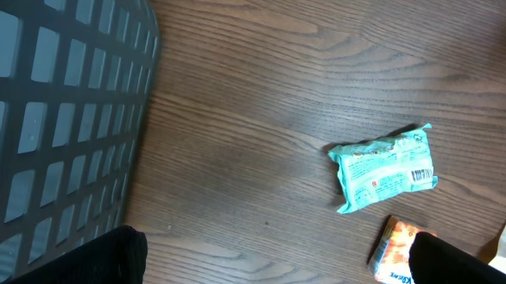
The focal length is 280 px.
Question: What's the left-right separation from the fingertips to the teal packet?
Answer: My estimate is 4.8 inches to the right.

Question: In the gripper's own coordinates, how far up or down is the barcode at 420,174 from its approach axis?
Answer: It's 3.9 inches down in the gripper's frame.

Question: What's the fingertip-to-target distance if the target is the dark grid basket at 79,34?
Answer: About 6.3 inches straight-line.

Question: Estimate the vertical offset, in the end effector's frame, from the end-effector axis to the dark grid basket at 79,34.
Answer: The gripper should go 2.3 inches up.

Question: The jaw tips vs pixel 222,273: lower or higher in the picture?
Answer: In the picture, the jaw tips appear higher than pixel 222,273.

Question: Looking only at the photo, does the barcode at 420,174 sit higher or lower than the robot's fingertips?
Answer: In the photo, the barcode at 420,174 appears higher than the robot's fingertips.

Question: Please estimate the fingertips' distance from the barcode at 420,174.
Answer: Distance is 10.9 inches.

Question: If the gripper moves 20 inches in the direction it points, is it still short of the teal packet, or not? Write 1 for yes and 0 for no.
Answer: 0

